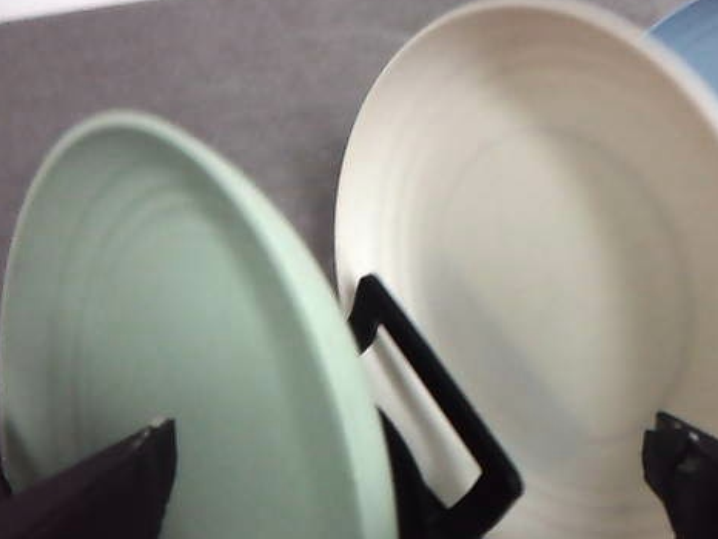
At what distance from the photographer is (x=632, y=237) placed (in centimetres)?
22.4

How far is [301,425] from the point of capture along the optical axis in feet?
0.568

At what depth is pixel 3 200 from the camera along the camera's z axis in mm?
413

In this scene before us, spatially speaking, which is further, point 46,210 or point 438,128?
point 438,128

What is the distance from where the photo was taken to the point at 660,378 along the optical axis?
218mm

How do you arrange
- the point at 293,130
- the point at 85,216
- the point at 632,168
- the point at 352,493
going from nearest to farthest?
the point at 352,493
the point at 632,168
the point at 85,216
the point at 293,130

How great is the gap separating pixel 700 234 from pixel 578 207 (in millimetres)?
59

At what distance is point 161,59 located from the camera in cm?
50.5

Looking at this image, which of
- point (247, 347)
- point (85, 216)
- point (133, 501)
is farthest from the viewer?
point (85, 216)

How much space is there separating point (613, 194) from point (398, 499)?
6.35 inches

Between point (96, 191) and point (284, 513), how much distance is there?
119 mm

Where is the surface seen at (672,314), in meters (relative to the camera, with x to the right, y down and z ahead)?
(0.097, 0.014, 0.210)

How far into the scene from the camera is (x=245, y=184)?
0.568ft

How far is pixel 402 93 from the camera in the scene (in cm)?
28.9

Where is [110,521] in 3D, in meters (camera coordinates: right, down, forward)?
(-0.038, 0.038, 0.109)

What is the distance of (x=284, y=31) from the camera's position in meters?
0.543

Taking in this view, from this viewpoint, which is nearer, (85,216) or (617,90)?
(617,90)

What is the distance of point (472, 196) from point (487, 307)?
4.8cm

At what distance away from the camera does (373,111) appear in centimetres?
29.9

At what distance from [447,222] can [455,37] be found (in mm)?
80

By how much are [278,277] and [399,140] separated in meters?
0.158

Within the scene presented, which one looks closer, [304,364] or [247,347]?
[304,364]

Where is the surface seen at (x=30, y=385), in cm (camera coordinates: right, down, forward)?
(-12.3, 4.4, 27.3)
